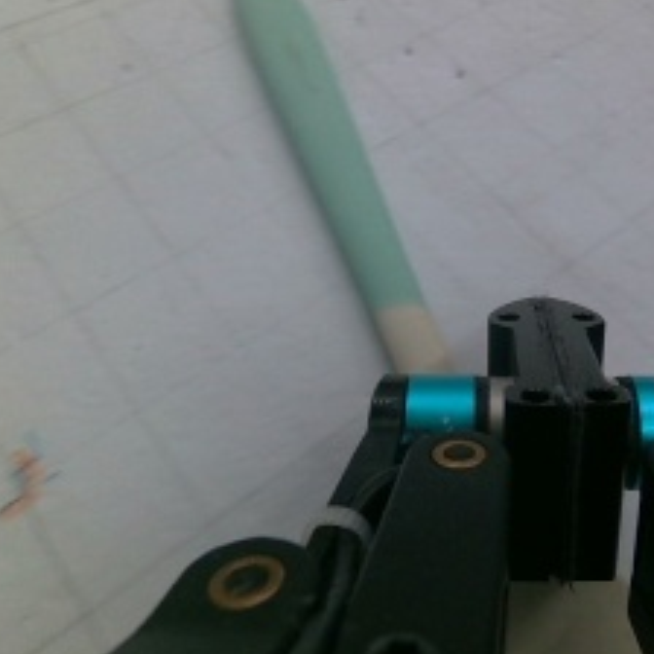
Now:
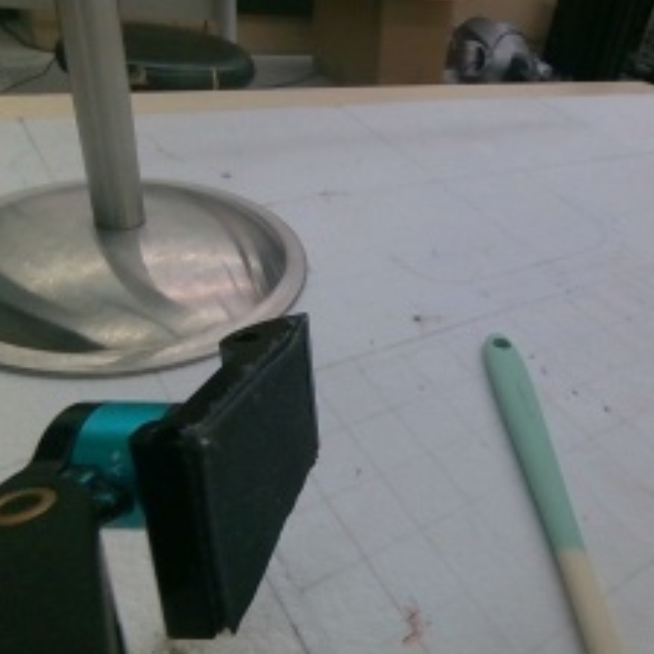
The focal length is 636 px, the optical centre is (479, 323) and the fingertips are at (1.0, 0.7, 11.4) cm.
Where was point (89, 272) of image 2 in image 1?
out of view
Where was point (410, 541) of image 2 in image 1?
[49, 335]
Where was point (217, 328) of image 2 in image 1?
out of view
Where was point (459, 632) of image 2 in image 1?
[108, 484]
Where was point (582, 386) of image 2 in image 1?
[422, 39]
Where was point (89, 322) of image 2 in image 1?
out of view
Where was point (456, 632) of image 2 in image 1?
[102, 484]
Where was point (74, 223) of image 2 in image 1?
out of view
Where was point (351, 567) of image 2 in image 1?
out of view
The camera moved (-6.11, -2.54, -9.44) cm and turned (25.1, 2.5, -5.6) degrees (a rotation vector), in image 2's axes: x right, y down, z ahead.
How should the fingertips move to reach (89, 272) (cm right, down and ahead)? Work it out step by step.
Match in image 1: out of view, so can't triangulate
Depth by eye ≈ 24.7 cm
Right of the camera ≈ -15.3 cm
Down from the camera ≈ -2.0 cm
Offset = (right, down, depth) − fingertips = (-15.3, -2.0, 24.7) − (1.0, 0.7, 11.4) = (-16.3, -2.7, 13.3) cm
Between the fingers? no
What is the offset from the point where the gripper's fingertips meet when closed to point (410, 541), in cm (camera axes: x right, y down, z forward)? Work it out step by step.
Match in image 1: (49, 335)
Lens distortion: small
Corrected for the turn = (49, 335) rotated by (-25.1, -2.5, 5.6) degrees = (-52, 588)
Disparity in x = -52 − 410 = -462 px
Pixels from centre = -52 − 479 = -531 px
Depth = (focal length × move right − pixels from centre × move ahead) ÷ disparity = (636 × (-6.11) − (-531) × (-9.44)) ÷ (-462) = (-3885.96 − 5012.64) ÷ (-462) = -8898.6 ÷ (-462) = 19.3 cm
Right of the camera = (x − centre x) × depth ÷ focal length = (410 − 479) × 19.3 ÷ 636 = -2.1 cm
Down from the camera = (y − centre y) × depth ÷ focal length = (541 − 323) × 19.3 ÷ 636 = 6.6 cm
Offset = (right, down, depth) − fingertips = (-2.1, 6.6, 19.3) − (1.0, 0.7, 11.4) = (-3.1, 5.9, 7.9) cm
Between the fingers? no
